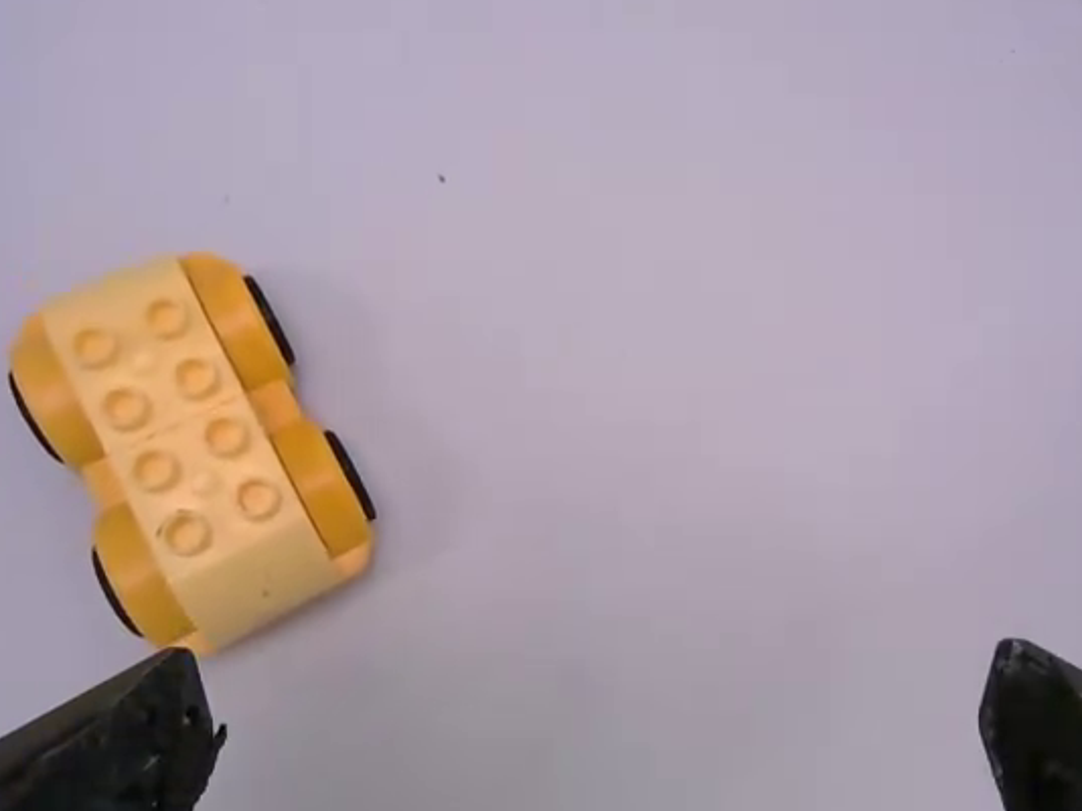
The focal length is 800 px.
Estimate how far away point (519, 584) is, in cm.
22.4
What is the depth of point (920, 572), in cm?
25.5
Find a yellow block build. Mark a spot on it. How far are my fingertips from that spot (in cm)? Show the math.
Where the fingertips would meet: pixel (597, 690), depth ≈ 9.5 cm
Yellow block build: pixel (150, 378), depth ≈ 17.8 cm
Ahead = object depth - fingertip depth = 17.8 - 9.5 = 8.3 cm
Right of the fingertips ≈ -10.0 cm
Down from the fingertips ≈ -3.9 cm
Distance = sqrt(ahead^2 + right^2 + down^2) = sqrt(8.3^2 + (-10.0)^2 + (-3.9)^2) = 13.6 cm
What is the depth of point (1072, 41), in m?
0.341
